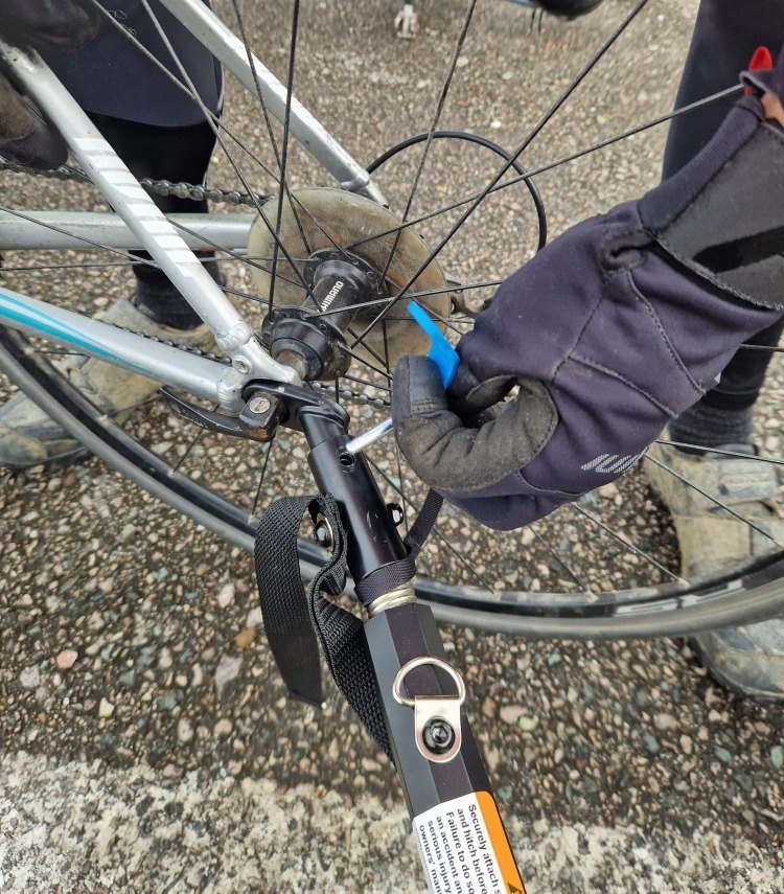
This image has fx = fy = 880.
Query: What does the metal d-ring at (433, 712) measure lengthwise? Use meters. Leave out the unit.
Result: 0.046
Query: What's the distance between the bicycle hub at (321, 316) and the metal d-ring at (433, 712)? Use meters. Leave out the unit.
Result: 0.262
